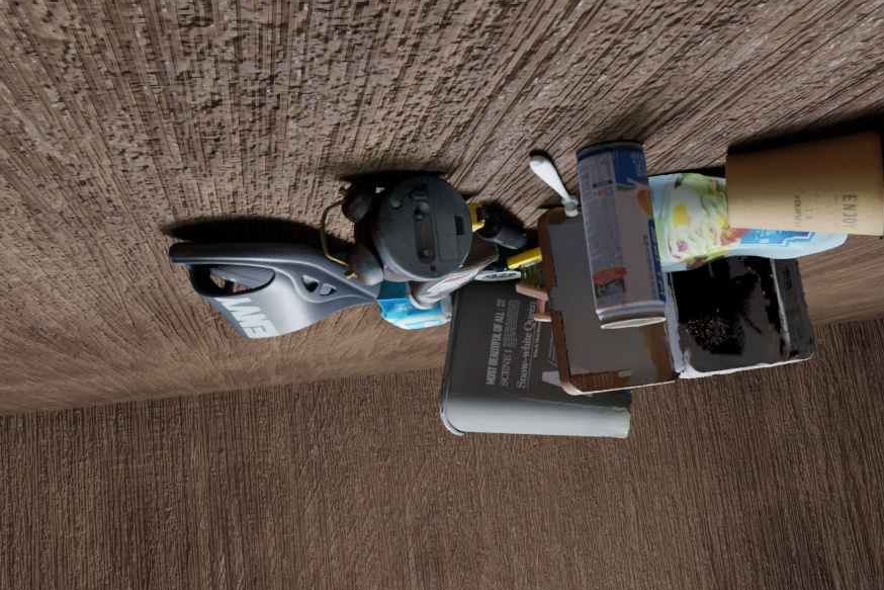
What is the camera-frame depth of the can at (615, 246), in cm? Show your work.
Edge pixels: (608, 142), (634, 326)
Actual size across the view ≈ 14.0 cm
Size in pixels = √((634 - 608)² + (326 - 142)²) = 186 px
Focal length ≈ 930 px
Depth = focal length × actual size / size in pixels = 930 × 14.0 / 186 = 70.0 cm
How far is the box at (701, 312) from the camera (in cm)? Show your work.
Edge pixels: (546, 305), (808, 305)
Actual size across the view ≈ 25.9 cm
Size in pixels = 808 - 546 = 262 px
Depth = focal length × actual size / size in pixels = 930 × 25.9 / 262 = 91.9 cm
